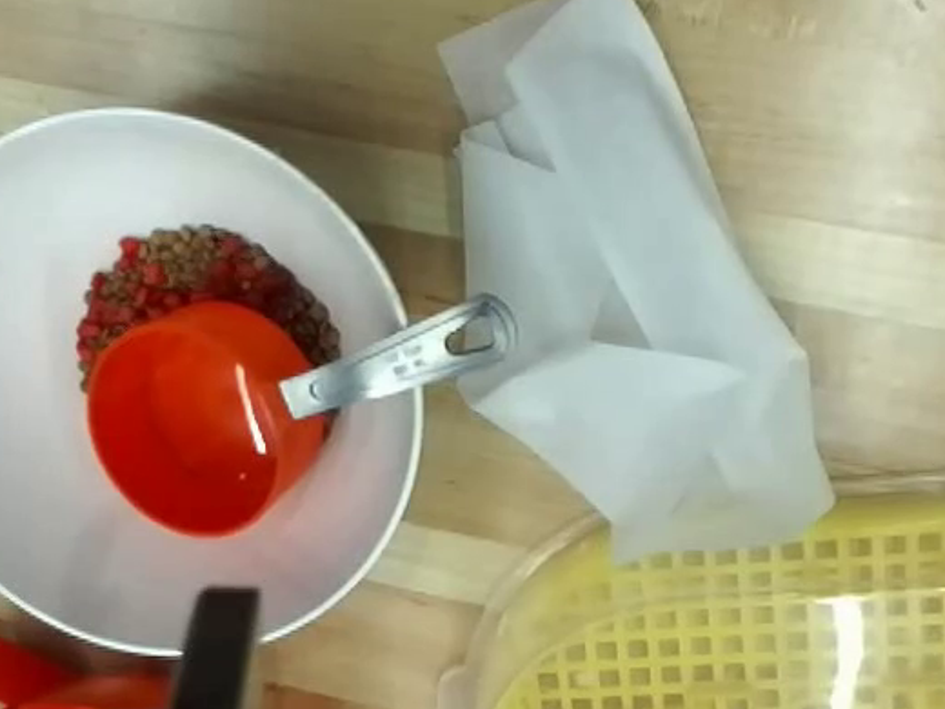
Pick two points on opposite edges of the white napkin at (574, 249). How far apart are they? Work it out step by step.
Real size ~ 18.5 cm
Edge pixels: (471, 29), (716, 548)
Apparent size = sqrt((716 - 471)**2 + (548 - 29)**2) = 574 px
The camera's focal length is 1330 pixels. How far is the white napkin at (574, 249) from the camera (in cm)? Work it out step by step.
Distance from the camera = focal length * real size / apparent size = 1330 * 18.5 / 574 = 42.9 cm
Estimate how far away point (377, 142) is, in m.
0.441
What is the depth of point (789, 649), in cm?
46.4
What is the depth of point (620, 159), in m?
0.413
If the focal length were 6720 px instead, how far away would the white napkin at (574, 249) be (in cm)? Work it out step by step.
Distance from the camera = focal length * real size / apparent size = 6720 * 18.5 / 574 = 216.6 cm
